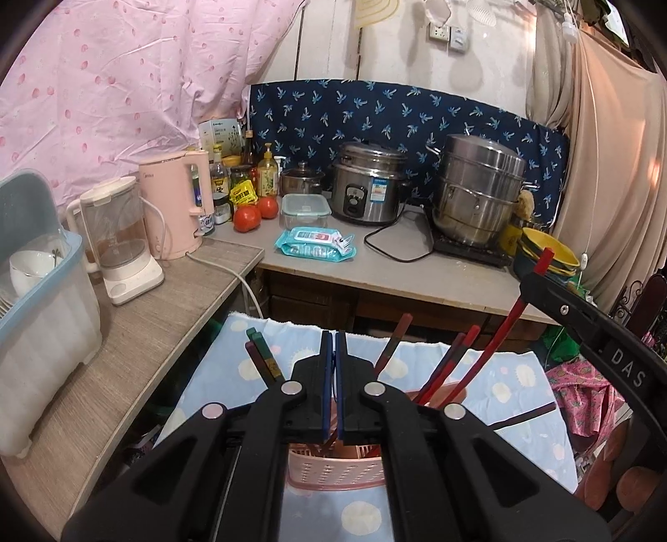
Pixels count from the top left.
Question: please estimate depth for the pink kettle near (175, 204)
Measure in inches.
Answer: 19.2

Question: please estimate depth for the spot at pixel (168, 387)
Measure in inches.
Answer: 12.5

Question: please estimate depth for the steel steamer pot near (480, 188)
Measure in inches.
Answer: 24.1

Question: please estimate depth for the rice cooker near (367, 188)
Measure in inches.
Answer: 30.1

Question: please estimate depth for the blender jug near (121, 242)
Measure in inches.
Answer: 15.3

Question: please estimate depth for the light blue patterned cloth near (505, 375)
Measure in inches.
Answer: 15.6

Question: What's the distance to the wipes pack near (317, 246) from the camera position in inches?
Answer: 25.0

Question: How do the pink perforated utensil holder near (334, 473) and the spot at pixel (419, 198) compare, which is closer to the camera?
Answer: pink perforated utensil holder near (334, 473)

